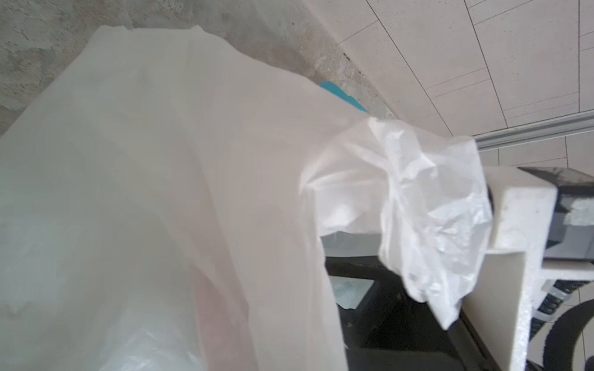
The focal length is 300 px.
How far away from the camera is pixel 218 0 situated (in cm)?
37.3

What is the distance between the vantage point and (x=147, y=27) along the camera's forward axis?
0.303m

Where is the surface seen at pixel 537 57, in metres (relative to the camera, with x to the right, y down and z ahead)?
(0.450, -0.220, 0.569)

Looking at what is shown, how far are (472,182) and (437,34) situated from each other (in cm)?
56.9

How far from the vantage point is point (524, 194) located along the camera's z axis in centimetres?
9.3

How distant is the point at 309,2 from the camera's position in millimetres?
513

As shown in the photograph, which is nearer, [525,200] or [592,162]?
[525,200]

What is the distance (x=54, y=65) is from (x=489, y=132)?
87.7 centimetres

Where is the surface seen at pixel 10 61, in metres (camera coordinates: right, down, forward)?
(-0.204, -0.082, 0.227)

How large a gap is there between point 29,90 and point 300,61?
0.336 metres

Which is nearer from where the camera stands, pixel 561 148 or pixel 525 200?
pixel 525 200

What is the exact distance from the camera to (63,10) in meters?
0.256

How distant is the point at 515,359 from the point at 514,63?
0.656m

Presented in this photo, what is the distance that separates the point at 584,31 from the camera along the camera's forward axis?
1.660ft

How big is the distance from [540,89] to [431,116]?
0.712ft

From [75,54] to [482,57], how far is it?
63.8 centimetres

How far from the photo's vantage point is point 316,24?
520 millimetres

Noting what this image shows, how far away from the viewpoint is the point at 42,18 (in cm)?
24.5

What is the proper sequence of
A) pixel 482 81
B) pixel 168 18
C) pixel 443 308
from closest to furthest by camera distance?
pixel 443 308
pixel 168 18
pixel 482 81

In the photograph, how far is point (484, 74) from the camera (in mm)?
622

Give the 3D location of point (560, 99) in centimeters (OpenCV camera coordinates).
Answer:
(57.2, -17.2, 65.2)

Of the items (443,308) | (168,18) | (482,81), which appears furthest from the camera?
(482,81)

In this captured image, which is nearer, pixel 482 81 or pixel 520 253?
pixel 520 253
